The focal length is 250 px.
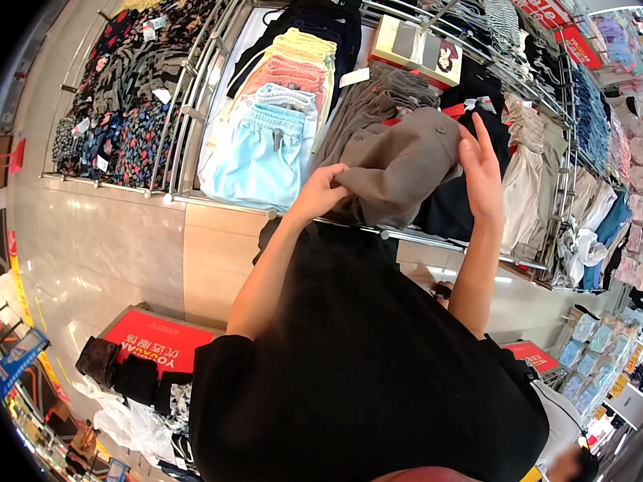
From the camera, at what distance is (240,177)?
0.59 m

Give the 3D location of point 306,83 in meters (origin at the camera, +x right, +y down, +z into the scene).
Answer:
(-0.047, -0.394, 0.528)

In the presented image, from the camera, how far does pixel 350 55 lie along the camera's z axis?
578 mm

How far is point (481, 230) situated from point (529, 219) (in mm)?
776

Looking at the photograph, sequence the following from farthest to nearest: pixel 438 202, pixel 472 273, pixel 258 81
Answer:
pixel 438 202, pixel 258 81, pixel 472 273

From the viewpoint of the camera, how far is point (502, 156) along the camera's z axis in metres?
0.57

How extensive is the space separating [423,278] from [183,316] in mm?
1655

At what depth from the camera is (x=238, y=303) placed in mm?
387

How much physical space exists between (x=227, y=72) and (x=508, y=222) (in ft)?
3.69

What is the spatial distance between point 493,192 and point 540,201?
852 mm

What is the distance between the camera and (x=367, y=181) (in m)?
0.39

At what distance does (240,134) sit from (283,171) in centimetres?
15.6

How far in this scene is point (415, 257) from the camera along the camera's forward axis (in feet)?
5.40

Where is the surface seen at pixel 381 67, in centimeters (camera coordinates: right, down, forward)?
(14.8, -46.5, 52.8)

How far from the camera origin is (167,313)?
1381 millimetres

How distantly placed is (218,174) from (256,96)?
0.716 feet

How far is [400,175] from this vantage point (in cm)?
35.4

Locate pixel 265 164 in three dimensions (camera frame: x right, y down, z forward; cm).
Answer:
(-14.8, -19.7, 61.2)

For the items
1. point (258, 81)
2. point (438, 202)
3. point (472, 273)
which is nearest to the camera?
point (472, 273)

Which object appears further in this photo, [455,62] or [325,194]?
[455,62]

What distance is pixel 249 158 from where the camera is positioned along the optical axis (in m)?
0.60

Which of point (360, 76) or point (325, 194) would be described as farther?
point (360, 76)

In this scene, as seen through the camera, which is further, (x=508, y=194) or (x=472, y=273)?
(x=508, y=194)
